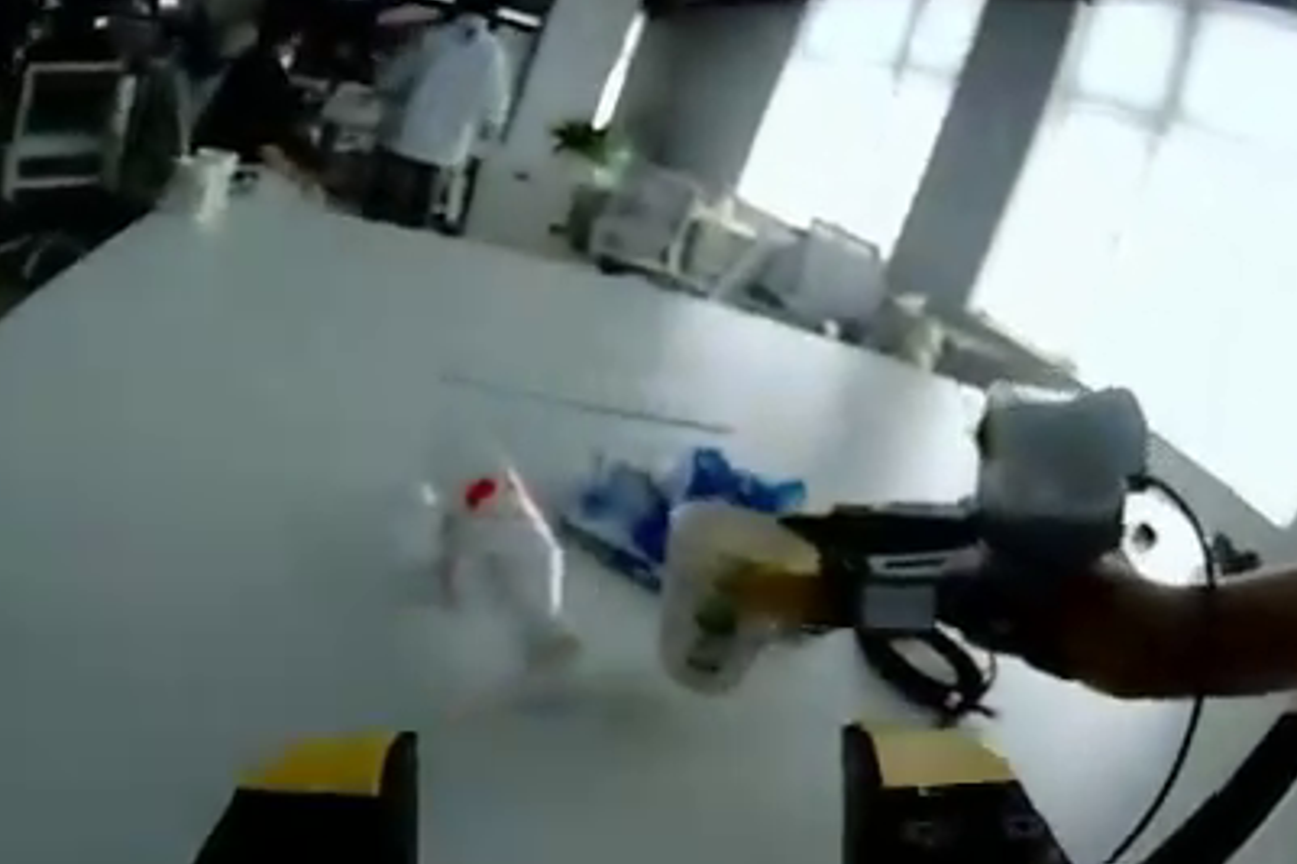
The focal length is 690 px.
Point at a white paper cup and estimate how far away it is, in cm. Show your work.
Location: (713, 639)
Edges: (665, 572), (785, 629)
Size in pixels = √((785 - 665)² + (629 - 572)²) = 133 px
Real size ≈ 6.3 cm
Depth = focal length · real size / size in pixels = 690 · 6.3 / 133 = 32.7 cm
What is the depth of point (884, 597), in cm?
26.4
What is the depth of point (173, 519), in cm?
32.8
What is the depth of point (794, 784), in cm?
31.4
